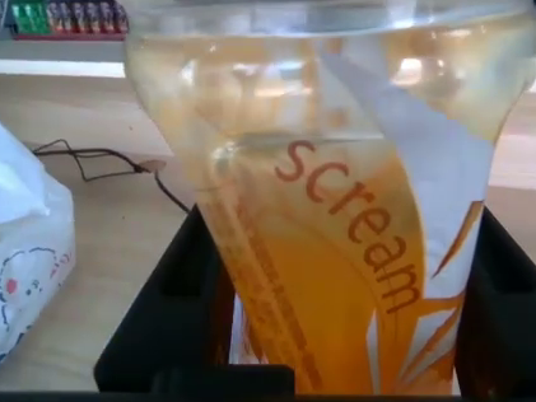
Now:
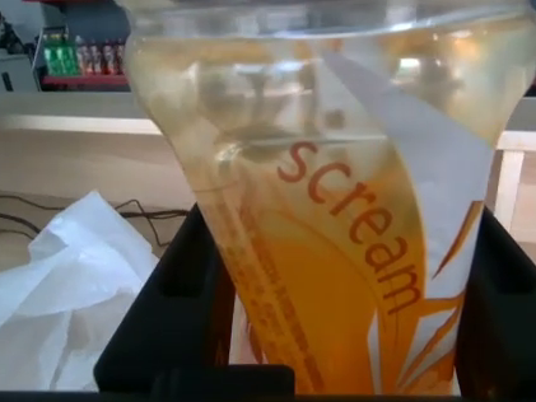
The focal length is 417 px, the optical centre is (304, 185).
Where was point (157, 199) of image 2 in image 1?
[92, 143]
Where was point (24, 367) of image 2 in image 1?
out of view
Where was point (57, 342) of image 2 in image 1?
out of view
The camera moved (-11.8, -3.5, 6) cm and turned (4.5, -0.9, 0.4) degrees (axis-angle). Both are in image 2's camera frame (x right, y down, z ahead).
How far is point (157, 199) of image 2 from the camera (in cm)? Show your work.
Match in image 1: (92, 143)
Lens distortion: small
With the camera's turn undone = (92, 143) rotated by (-4.5, 0.9, -0.4) degrees = (101, 178)
Shift in x = 101 - 157 = -56 px
Pixels from centre = 101 - 304 = -203 px
Depth = (focal length * move right - pixels from centre * move ahead) / shift = (417 * (-11.8) - (-203) * 6) / (-56) = (-4920.6 - (-1218)) / (-56) = -3702.6 / (-56) = 66.1 cm
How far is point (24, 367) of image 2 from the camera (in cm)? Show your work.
Match in image 1: out of view, so can't triangulate
Depth ≈ 32.7 cm
